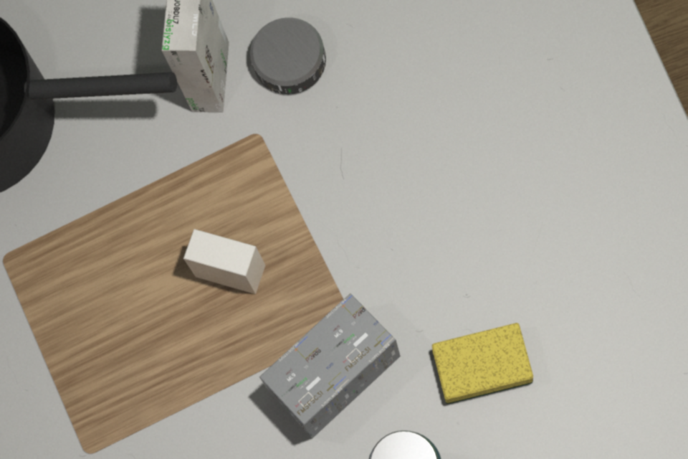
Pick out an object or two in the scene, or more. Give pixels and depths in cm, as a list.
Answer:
- can [288, 56]: 186.2 cm
- box [197, 52]: 172.8 cm

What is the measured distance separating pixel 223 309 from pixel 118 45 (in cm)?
35.2

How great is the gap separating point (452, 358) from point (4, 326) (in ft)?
1.661

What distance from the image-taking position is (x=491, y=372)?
1.735m

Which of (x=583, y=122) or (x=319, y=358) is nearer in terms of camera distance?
(x=319, y=358)

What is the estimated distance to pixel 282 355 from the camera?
5.620 ft

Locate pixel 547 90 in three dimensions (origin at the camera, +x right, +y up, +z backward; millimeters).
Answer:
(232, 159, -1857)

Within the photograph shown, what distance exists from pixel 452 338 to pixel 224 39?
1.430 ft

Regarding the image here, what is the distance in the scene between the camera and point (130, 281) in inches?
72.20

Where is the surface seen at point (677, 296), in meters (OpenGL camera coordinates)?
(0.362, -0.073, -1.771)

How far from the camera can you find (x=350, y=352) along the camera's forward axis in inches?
67.18

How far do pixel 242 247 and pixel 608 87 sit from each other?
0.457 m

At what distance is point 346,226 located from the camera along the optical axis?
6.007ft

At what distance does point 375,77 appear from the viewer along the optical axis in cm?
188.2

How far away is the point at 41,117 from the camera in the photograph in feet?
6.079

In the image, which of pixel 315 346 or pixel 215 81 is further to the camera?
pixel 215 81

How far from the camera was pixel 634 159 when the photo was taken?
5.979 ft
